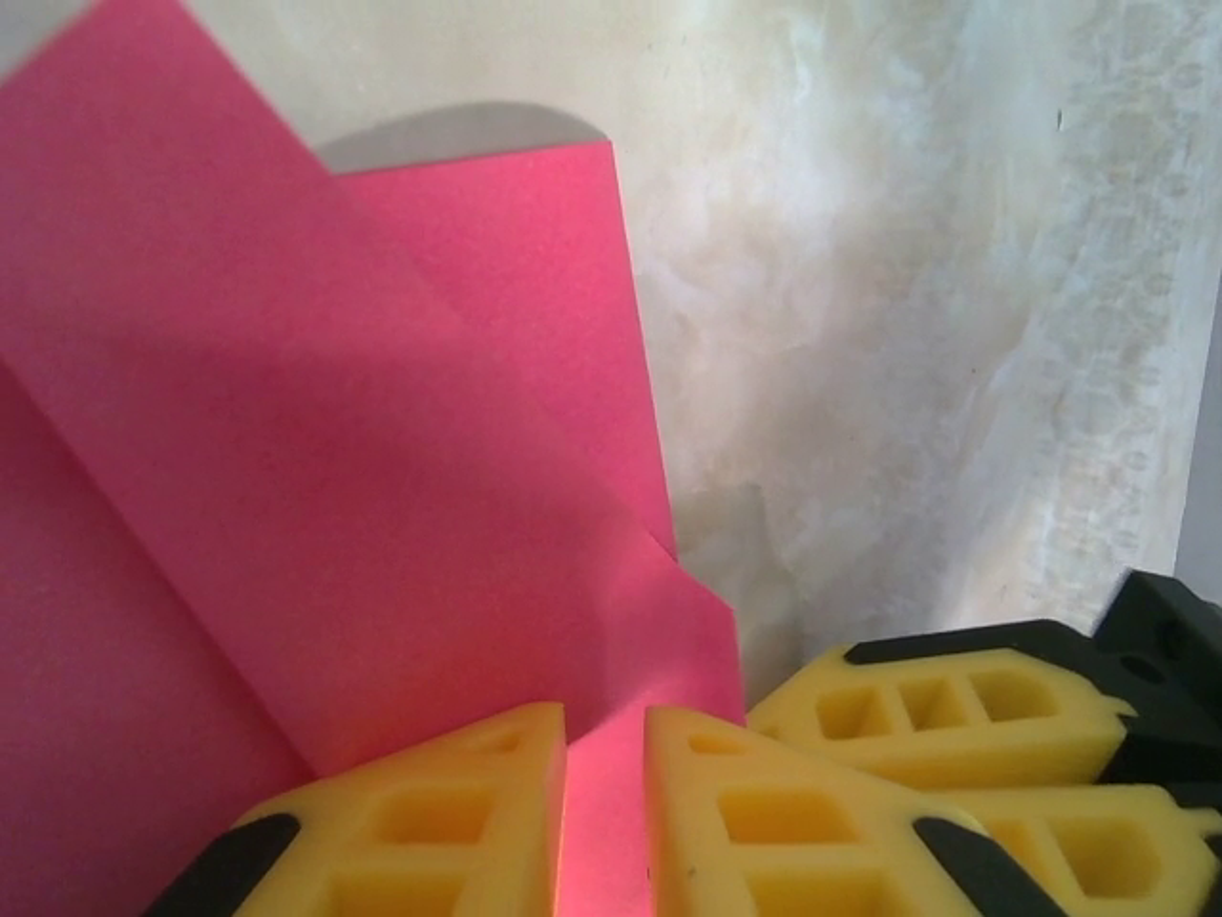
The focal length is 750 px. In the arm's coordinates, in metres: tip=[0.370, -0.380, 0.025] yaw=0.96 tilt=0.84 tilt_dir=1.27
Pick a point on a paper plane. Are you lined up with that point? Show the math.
Paper plane: pixel (382, 497)
Where the gripper would land if lowered straight down: (573, 721)
Gap right in the picture ≈ -0.026 m
Gap up in the picture ≈ 0.035 m
Picture right, in the arm's axes = (cos(yaw), sin(yaw)) = (cos(0.96), sin(0.96)) = (0.574, 0.819)
Picture up, in the arm's axes = (-sin(yaw), cos(yaw)) = (-0.819, 0.574)
Move = gap right × picture right + gap up × picture up = -0.026 × (0.574, 0.819) + 0.035 × (-0.819, 0.574) = (-0.044, -0.001) m
New position = tip + move = (0.370, -0.380) + (-0.044, -0.001) = (0.326, -0.381) m
Distance to move = √((-0.044)² + (-0.001)²) = 0.044 m
Lined up (within 0.02 m)? 0.044 ≥ 0.02, so no
